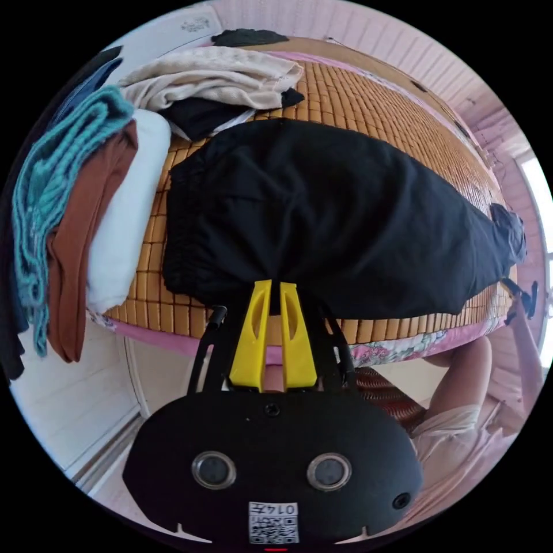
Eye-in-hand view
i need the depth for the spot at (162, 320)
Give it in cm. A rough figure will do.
around 20cm
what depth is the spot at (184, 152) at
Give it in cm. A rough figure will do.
around 20cm
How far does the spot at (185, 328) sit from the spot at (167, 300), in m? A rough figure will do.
around 0.05m
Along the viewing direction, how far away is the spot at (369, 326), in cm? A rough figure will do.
around 21cm
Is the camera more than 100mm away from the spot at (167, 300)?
yes
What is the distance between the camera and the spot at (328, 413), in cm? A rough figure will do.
around 4cm
